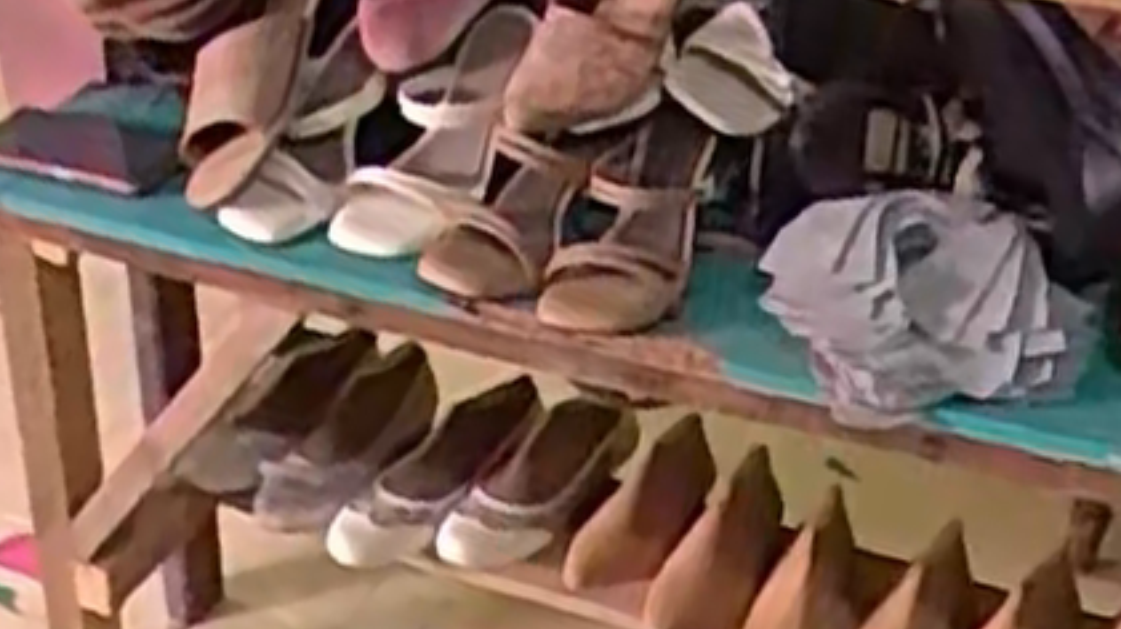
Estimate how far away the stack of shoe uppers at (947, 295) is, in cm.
115.0
